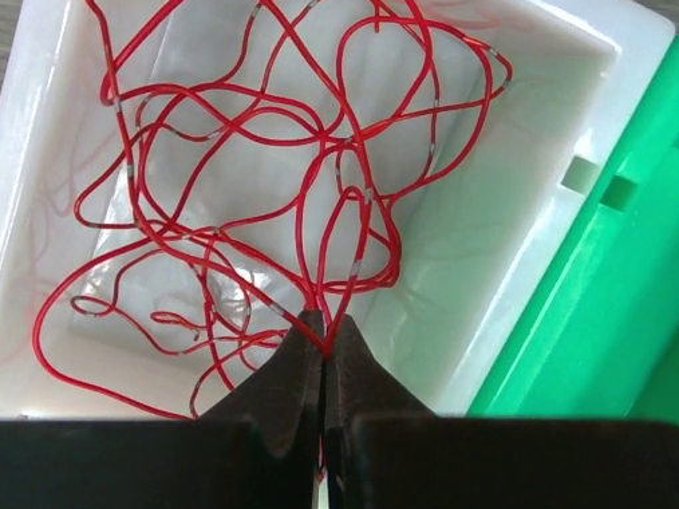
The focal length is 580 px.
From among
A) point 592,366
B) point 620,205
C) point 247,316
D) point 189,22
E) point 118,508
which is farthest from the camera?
point 592,366

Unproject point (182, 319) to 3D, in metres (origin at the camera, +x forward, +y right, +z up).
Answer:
(0.203, -0.055, -0.023)

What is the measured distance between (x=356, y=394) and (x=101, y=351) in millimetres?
141

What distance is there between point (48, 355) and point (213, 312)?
55 millimetres

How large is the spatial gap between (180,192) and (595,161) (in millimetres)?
124

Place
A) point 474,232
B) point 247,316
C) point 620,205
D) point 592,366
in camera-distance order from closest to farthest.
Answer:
point 620,205 < point 474,232 < point 247,316 < point 592,366

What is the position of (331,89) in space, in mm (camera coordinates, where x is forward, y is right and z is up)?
(183, -3, 52)

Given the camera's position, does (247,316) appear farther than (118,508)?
Yes

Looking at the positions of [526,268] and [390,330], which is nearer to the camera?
[526,268]

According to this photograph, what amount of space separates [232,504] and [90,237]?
16.1 cm

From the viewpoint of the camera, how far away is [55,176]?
5.01 inches

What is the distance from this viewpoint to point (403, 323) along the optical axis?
0.173 metres

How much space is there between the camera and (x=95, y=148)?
0.487ft

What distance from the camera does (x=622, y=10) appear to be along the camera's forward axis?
11.5 centimetres

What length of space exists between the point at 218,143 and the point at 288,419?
12.5 cm

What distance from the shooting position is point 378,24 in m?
0.180

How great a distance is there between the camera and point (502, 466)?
33 millimetres

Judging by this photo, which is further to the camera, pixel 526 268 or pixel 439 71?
pixel 439 71

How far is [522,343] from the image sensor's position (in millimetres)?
135

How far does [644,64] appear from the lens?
11.9 centimetres

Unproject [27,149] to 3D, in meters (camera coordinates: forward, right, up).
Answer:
(0.114, -0.062, 0.021)

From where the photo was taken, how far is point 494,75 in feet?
0.543

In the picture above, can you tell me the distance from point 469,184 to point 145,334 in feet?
0.400
